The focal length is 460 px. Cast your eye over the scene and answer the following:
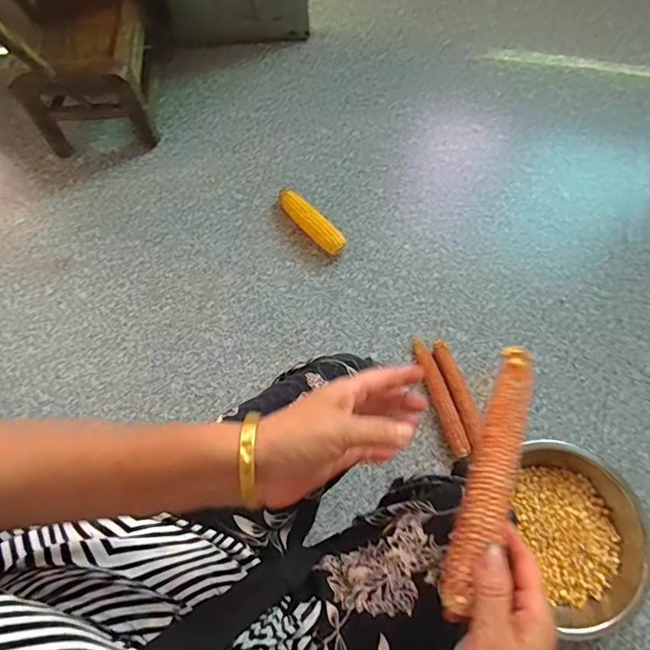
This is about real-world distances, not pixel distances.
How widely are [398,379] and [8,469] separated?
0.254m

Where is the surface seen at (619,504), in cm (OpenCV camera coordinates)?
(50.6, 30.8, 79.6)

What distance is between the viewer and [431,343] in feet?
3.027

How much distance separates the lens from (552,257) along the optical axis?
99.1 cm

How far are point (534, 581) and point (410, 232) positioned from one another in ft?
2.669

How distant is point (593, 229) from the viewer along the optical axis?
1.018 metres

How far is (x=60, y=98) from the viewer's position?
3.320 ft

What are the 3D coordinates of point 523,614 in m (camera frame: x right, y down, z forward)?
(0.123, 0.179, 0.287)

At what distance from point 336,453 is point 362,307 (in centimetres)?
68.6

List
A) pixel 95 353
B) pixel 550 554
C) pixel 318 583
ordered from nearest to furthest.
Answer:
1. pixel 318 583
2. pixel 550 554
3. pixel 95 353

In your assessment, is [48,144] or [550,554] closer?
[550,554]

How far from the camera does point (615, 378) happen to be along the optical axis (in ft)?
2.940

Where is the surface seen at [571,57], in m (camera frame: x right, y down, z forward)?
(0.649, -0.703, 1.217)

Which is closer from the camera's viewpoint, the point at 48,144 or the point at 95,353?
the point at 95,353

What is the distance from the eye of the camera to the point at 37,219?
1048 mm

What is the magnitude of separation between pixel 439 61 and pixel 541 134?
1.109ft

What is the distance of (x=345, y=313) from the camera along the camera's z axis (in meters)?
0.955

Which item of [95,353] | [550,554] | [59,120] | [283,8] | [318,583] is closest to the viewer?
[318,583]

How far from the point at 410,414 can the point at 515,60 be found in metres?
1.214

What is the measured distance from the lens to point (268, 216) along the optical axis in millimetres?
1044

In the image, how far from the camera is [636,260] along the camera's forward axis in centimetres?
98.9

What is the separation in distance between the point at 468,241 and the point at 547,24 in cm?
73.5

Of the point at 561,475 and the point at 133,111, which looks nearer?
the point at 561,475
